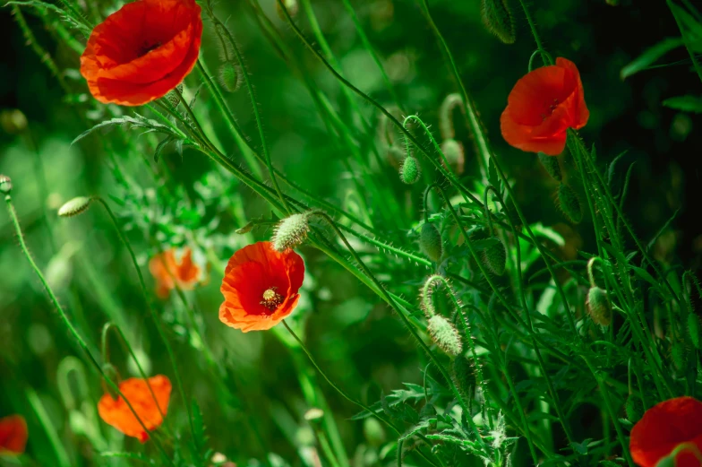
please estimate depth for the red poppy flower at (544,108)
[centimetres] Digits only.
67.7

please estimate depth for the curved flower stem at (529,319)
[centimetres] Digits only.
63.0

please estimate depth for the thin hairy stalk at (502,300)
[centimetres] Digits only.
62.2

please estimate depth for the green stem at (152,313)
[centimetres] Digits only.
74.5

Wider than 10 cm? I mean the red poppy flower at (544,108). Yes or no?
No.

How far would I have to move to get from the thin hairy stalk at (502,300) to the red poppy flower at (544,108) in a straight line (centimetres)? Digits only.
13.4

